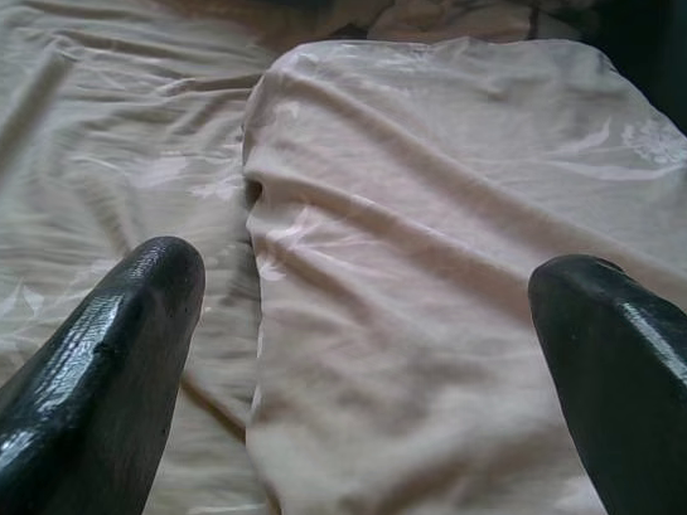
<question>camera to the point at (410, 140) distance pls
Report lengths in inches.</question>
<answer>Somewhere near 15.5 inches.</answer>
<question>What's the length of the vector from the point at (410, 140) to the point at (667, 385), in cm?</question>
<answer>Roughly 34.6 centimeters.</answer>
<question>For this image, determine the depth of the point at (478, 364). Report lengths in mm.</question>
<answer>That's 262 millimeters.</answer>
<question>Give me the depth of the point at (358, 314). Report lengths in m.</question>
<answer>Estimated at 0.280 meters.</answer>
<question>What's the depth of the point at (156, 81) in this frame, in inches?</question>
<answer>The camera is 22.9 inches from the point at (156, 81).</answer>
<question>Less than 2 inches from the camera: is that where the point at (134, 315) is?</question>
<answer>no</answer>
